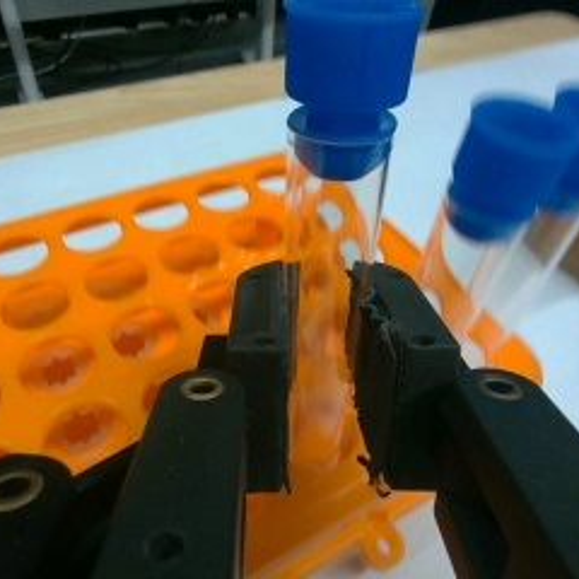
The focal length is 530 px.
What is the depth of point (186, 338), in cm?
13.5
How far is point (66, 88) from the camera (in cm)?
165.4
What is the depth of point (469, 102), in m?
0.35
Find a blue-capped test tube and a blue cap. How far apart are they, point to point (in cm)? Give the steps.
Blue-capped test tube: pixel (351, 37), depth ~ 5.4 cm
Blue cap: pixel (519, 145), depth ~ 7.2 cm
Gap across the image ~ 2.7 cm
Depth gap = 7.2 - 5.4 = 1.8 cm
Straight-line distance = sqrt(gap across the image**2 + depth gap**2) = sqrt(2.7**2 + 1.8**2) = 3.2 cm
